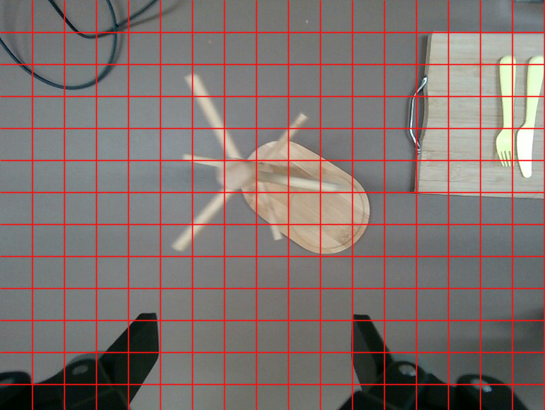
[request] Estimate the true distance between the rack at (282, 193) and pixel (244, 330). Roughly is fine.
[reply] 10 inches
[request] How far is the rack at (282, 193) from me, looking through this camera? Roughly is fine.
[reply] 21 inches
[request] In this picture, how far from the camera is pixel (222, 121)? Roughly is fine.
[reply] 21 inches
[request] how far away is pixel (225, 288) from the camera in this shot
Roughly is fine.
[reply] 22 inches
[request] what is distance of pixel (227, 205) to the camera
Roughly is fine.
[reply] 22 inches
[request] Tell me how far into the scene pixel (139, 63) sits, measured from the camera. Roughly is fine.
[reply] 21 inches
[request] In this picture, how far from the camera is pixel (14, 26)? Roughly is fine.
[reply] 21 inches
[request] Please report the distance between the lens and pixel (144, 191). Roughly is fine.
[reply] 22 inches
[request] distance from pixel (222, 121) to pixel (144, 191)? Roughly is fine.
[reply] 7 inches
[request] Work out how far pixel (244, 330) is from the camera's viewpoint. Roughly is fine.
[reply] 23 inches
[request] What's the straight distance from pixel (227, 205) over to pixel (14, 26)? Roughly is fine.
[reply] 18 inches
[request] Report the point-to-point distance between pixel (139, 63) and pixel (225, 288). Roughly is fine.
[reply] 16 inches
